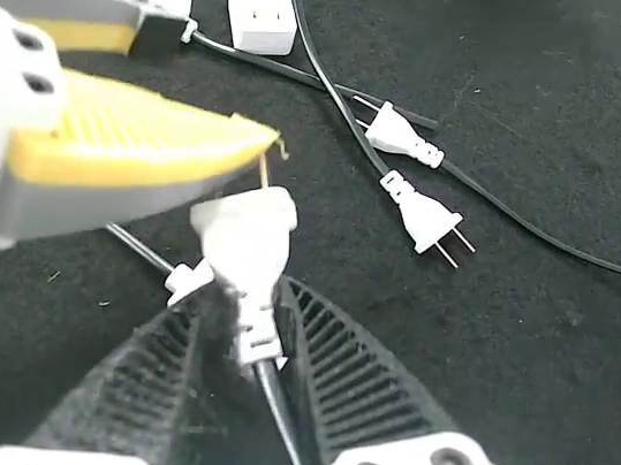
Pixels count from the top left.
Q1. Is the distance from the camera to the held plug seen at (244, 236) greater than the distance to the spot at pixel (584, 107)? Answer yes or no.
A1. no

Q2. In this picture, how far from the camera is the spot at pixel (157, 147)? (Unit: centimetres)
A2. Maybe 9.6 cm.

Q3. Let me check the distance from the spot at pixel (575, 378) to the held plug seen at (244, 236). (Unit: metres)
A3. roughly 0.188 m

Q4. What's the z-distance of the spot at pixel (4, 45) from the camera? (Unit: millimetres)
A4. Depth: 76 mm.

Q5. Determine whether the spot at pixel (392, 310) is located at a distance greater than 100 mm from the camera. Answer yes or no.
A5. yes

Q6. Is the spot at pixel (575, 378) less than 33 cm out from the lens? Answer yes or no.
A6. yes

